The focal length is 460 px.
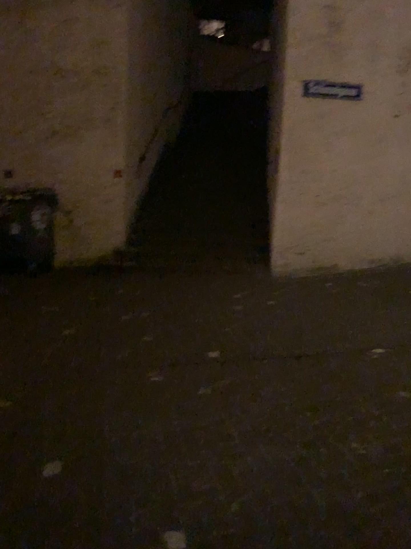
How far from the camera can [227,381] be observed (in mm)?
3549

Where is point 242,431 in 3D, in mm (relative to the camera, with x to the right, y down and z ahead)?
(227, 991, 2779)

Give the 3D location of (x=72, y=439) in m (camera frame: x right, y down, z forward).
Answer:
(-0.77, 1.00, 2.67)

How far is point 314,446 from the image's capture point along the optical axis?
2605 millimetres

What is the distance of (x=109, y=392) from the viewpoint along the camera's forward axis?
3361 mm

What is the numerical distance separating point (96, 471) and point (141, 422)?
570mm

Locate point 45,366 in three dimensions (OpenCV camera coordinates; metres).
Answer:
(-1.35, 0.83, 3.86)

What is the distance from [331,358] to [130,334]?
6.53 ft

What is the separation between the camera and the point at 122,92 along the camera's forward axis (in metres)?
2.24

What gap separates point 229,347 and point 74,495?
7.74 ft

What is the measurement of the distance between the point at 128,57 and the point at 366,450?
2.46m

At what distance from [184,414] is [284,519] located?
1132mm

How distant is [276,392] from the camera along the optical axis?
333cm

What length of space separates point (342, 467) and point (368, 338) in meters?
2.22

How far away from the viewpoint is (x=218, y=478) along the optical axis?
230cm

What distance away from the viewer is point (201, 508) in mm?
2061

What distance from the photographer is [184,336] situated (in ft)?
15.1

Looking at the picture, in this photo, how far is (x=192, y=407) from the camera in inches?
122
